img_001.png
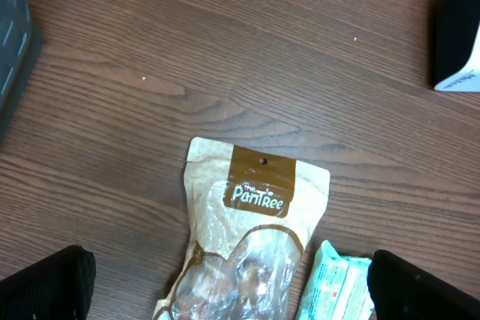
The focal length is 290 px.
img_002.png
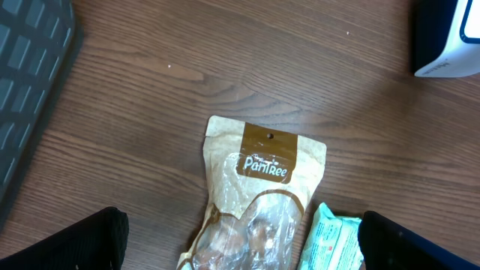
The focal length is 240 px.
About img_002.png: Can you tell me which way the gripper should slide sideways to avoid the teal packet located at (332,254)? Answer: Left
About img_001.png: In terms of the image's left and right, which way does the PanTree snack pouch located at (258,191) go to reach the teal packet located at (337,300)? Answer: Right
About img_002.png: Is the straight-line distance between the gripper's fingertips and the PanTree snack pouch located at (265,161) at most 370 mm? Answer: Yes
